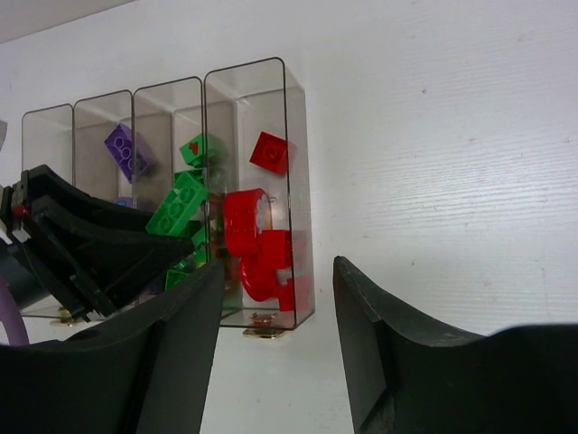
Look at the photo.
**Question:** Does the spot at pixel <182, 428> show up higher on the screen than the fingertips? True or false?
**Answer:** False.

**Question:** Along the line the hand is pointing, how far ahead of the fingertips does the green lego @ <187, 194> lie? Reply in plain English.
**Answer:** 5.1 in along the approach axis.

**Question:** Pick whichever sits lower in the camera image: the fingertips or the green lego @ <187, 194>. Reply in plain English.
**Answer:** In the camera image, the fingertips appear lower than the green lego @ <187, 194>.

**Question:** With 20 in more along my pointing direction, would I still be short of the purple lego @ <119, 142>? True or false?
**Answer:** false

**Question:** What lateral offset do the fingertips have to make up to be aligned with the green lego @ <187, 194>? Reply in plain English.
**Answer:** 3.2 in left, more or less.

